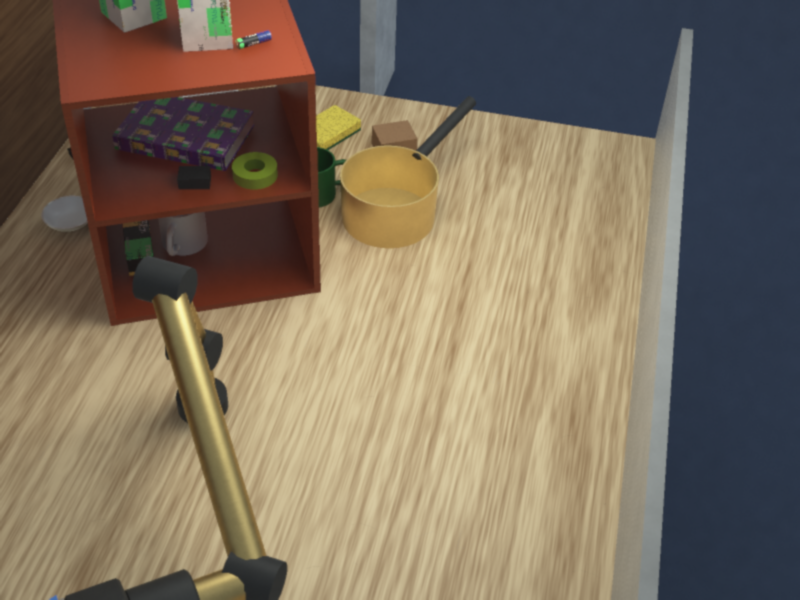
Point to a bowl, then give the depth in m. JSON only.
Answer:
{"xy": [65, 214], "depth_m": 1.894}

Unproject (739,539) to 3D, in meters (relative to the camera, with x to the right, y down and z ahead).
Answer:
(0.745, 0.526, 2.370)

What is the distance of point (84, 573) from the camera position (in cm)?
139.7

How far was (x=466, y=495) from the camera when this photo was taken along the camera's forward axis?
1.503m

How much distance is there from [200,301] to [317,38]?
2.240 meters

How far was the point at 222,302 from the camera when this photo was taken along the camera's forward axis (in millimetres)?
1742

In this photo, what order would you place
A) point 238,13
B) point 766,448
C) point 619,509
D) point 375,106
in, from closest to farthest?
point 619,509 → point 238,13 → point 375,106 → point 766,448

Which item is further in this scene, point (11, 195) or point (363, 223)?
point (11, 195)

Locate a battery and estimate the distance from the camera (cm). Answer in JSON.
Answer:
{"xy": [253, 39], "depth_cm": 152.3}

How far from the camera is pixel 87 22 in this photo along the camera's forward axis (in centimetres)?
156.3

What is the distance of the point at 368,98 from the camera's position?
2.185 m

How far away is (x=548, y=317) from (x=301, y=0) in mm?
2554

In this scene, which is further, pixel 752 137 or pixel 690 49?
pixel 752 137

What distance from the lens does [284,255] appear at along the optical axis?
5.993ft

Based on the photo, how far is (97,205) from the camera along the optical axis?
1.588 meters

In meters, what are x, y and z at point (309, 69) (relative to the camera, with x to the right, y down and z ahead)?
(-0.125, -0.319, 1.493)

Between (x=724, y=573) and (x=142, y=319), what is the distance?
1.368m

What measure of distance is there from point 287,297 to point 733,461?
1280mm

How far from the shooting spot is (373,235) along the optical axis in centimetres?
184.7
